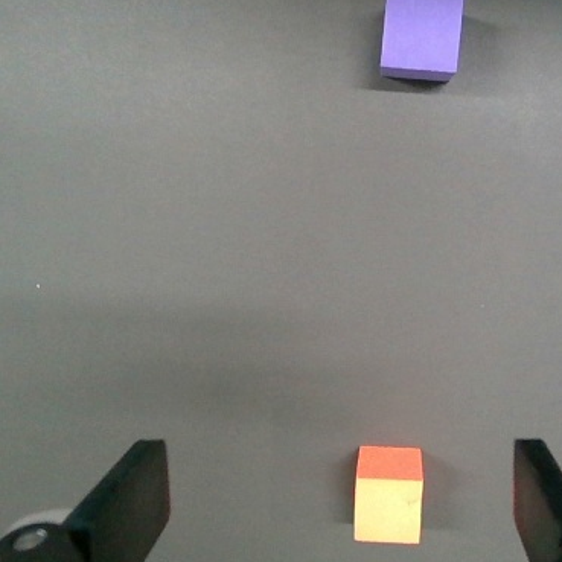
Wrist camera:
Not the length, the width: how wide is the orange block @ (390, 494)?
6.1 cm.
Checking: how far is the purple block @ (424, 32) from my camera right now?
46.4 cm.
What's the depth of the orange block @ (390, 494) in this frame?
52.7 cm.
